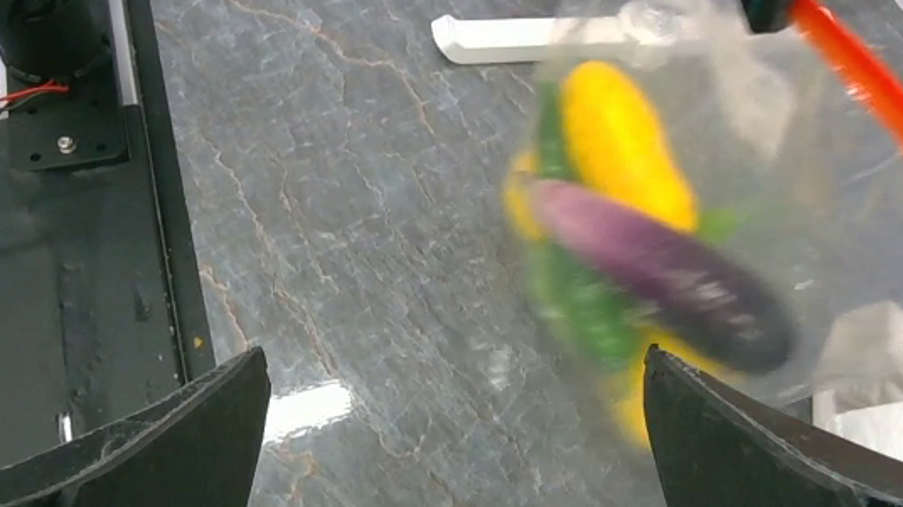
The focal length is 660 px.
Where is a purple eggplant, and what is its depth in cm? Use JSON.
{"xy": [669, 268], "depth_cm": 30.1}
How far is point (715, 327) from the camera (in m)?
0.292
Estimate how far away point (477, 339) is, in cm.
42.8
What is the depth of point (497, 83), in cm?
53.2
